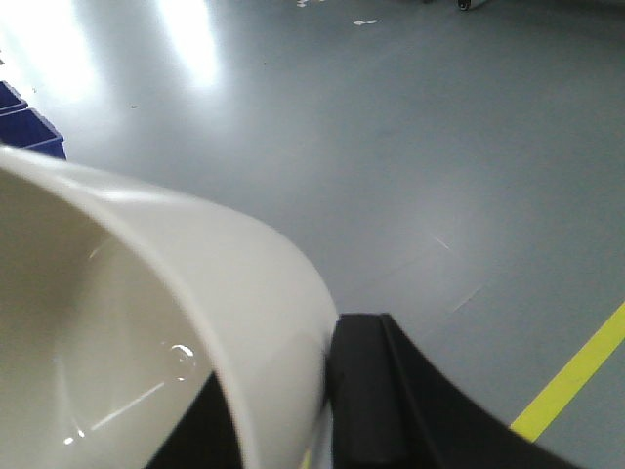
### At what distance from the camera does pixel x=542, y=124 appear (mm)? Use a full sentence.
Pixel x=542, y=124 appears at a camera distance of 1776 mm.

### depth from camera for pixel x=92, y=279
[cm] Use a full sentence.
From where the picture was taken, pixel x=92, y=279 is about 16.1 cm away.

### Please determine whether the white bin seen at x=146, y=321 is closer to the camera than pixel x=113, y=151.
yes

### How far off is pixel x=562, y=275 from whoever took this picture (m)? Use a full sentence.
The range from the camera to pixel x=562, y=275 is 1.290 m.

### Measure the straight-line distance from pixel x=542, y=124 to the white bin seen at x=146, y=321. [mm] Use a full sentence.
Measured in 3D, the distance from pixel x=542, y=124 to the white bin seen at x=146, y=321 is 1883 mm.

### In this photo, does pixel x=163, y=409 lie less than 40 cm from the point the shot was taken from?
yes

